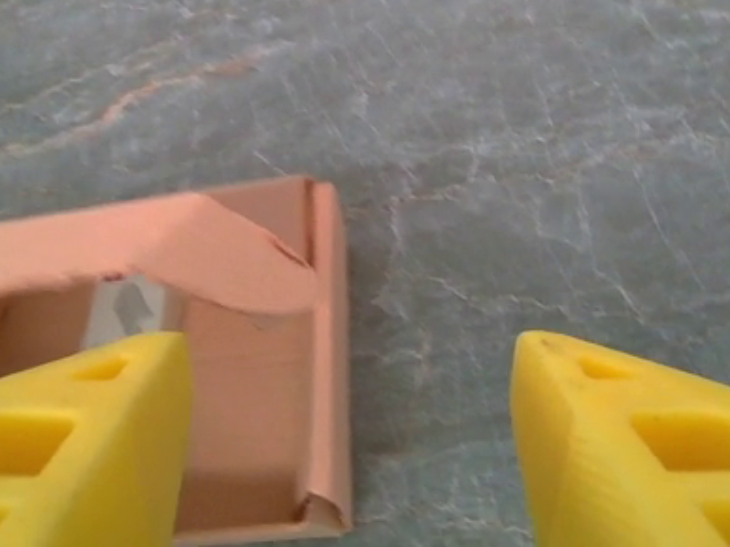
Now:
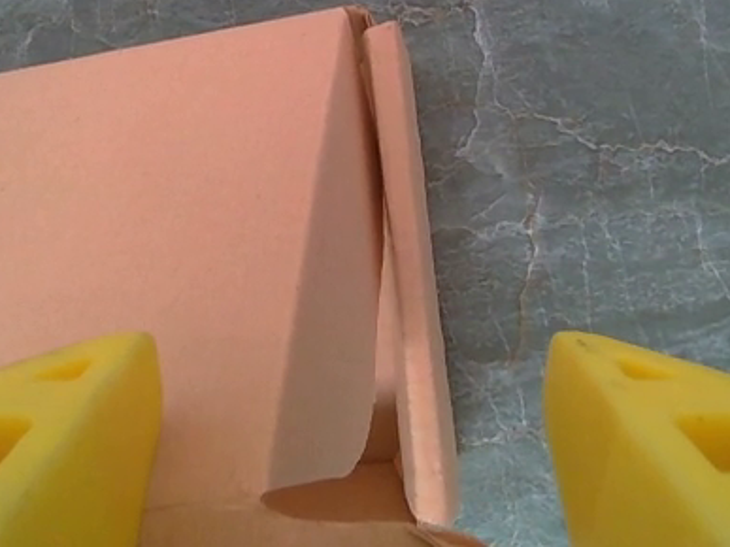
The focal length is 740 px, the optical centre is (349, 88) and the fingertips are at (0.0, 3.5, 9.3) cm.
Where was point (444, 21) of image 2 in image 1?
[372, 217]
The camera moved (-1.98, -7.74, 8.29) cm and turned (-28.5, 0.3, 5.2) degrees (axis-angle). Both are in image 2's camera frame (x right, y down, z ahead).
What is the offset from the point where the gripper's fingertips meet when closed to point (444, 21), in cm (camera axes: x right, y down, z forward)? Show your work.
Match in image 1: (372, 217)
Lens distortion: small
Without the rotation = (372, 217) rotated by (28.5, -0.3, -5.2) degrees = (363, -163)
Disparity in y = -163 - 21 = -184 px
Pixels from centre = -163 - 88 = -251 px
Depth = (focal length · move down - pixels from centre · move ahead) / disparity = (740 · (-7.74) - (-251) · 8.29) / (-184) = (-5727.6 - (-2080.79)) / (-184) = -3646.81 / (-184) = 19.8 cm
Right of the camera = (x - centre x) · depth / focal length = (444 - 349) · 19.8 / 740 = 2.5 cm
Down from the camera = (y - centre y) · depth / focal length = (21 - 88) · 19.8 / 740 = -1.8 cm
From the fingertips = (right, down, depth) - fingertips = (2.5, -1.8, 19.8) - (0.0, 3.5, 9.3) = (2.5, -5.3, 10.5) cm
Between the fingers? no
